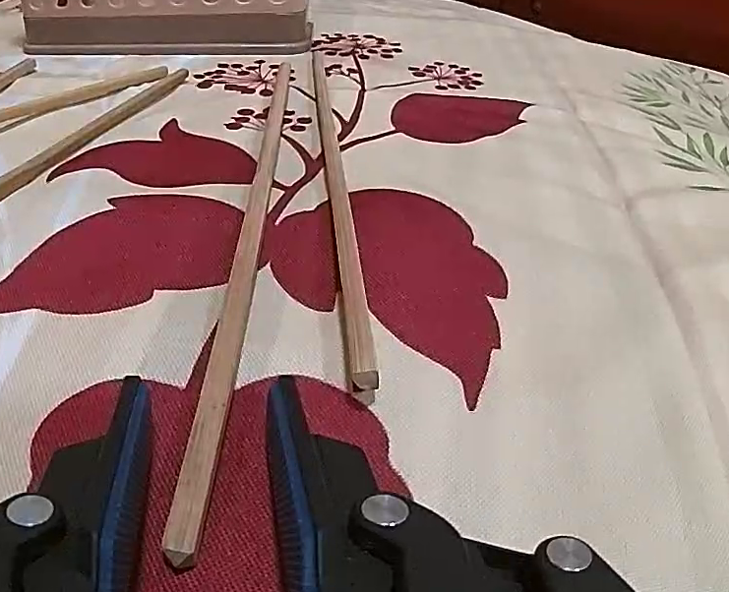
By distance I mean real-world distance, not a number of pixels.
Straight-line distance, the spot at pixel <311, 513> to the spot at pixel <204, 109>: 0.22 metres.
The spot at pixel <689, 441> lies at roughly 0.14 metres from the camera.
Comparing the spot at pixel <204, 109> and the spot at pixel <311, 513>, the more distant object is the spot at pixel <204, 109>.
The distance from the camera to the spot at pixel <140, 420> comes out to 0.10 metres.
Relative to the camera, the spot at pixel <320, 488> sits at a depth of 0.09 metres.
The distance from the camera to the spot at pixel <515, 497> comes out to 0.12 metres.
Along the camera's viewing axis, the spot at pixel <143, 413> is 0.11 metres out.
